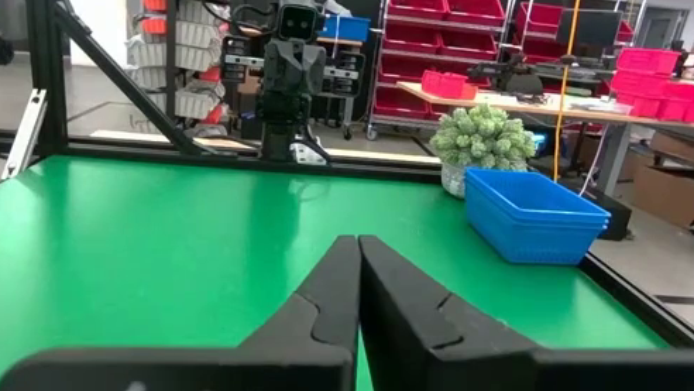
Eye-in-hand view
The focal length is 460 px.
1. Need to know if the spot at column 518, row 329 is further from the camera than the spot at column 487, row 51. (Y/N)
N
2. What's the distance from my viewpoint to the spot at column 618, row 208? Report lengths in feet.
10 feet
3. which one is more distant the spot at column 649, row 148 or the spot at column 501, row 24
the spot at column 501, row 24
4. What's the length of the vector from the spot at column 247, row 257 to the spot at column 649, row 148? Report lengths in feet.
13 feet
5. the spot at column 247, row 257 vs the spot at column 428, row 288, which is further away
the spot at column 247, row 257
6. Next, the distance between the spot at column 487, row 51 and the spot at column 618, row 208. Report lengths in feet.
7 feet
